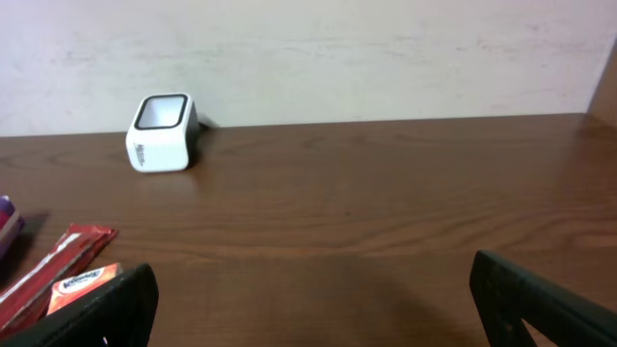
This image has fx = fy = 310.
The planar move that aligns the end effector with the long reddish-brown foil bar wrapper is 9.4 in to the left and 5.4 in down.
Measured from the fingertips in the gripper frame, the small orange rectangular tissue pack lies 7.8 in to the left, 5.0 in down and 4.9 in forward.
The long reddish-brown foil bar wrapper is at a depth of 10.4 in.
